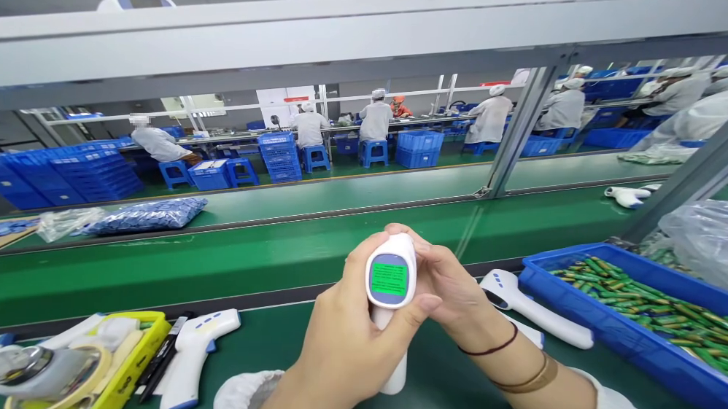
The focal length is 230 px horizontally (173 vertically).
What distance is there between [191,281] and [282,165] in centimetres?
299.3

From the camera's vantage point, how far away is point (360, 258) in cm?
16.6

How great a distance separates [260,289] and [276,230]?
0.20 m

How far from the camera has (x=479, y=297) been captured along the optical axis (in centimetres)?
21.2

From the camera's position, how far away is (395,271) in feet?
0.53

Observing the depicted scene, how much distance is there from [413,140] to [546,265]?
11.480 feet

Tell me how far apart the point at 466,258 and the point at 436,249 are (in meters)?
1.00

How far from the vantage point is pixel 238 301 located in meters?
0.37

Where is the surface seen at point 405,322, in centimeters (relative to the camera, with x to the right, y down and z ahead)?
(2.6, 10.1, 14.8)

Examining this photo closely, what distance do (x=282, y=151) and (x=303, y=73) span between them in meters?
2.54

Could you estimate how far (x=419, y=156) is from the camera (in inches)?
147.17

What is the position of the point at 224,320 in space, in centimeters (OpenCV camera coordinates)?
(-22.5, 25.0, 32.0)

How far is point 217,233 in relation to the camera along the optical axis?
0.55 m

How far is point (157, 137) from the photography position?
2.86 metres

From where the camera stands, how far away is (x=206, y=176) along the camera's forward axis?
9.789 ft

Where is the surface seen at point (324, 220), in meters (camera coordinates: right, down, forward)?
(-0.117, 0.061, 0.636)

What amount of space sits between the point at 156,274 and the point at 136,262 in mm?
82

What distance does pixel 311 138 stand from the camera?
3.59 metres
